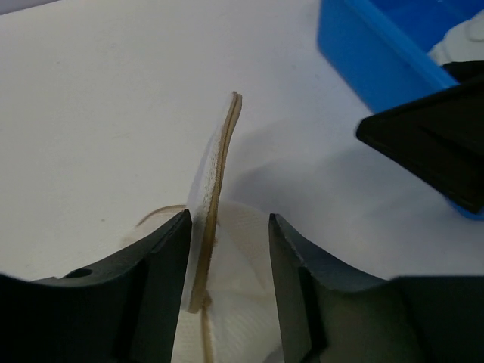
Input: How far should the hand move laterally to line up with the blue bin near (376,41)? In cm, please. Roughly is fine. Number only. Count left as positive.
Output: -15
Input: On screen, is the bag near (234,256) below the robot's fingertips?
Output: yes
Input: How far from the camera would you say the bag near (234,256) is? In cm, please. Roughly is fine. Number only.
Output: 31
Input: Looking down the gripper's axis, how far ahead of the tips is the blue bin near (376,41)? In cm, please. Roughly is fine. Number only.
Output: 24
